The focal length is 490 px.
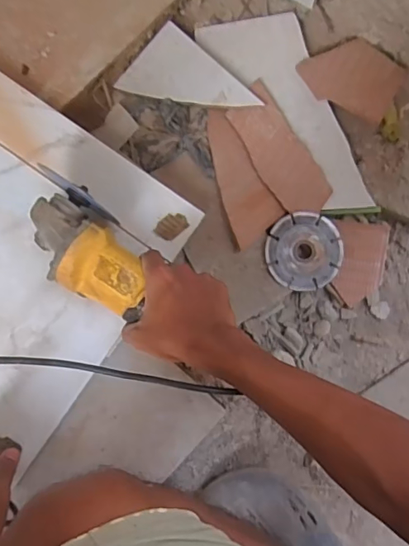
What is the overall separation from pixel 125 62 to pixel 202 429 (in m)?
0.491

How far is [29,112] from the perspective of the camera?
622 millimetres

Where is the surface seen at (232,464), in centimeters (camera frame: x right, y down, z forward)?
(3.6, 24.7, 61.6)

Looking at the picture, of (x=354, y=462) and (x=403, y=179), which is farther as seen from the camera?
(x=403, y=179)

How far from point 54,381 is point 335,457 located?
1.145 feet

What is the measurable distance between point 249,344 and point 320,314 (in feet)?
0.722

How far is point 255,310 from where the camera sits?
2.066 ft

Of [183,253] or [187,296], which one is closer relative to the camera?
[187,296]

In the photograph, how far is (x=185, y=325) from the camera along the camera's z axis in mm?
462

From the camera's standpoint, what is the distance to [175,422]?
59.0 cm

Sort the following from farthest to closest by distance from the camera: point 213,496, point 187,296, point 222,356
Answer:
point 213,496
point 187,296
point 222,356

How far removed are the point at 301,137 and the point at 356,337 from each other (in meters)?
0.271

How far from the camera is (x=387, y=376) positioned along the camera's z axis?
0.623 metres

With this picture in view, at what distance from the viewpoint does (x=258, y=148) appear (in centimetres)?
65.8

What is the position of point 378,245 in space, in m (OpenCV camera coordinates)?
(0.224, -0.034, 0.624)

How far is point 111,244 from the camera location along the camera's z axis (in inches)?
20.92

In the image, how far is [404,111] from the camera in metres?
0.637

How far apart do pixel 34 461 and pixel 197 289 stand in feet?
0.956

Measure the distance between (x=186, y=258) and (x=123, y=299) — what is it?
0.492ft

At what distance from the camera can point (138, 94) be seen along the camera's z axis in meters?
0.700

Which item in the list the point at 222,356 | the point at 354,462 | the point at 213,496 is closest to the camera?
the point at 354,462

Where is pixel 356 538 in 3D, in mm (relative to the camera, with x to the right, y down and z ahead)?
(201, 351, 613)

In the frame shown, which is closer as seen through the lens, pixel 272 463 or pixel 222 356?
pixel 222 356
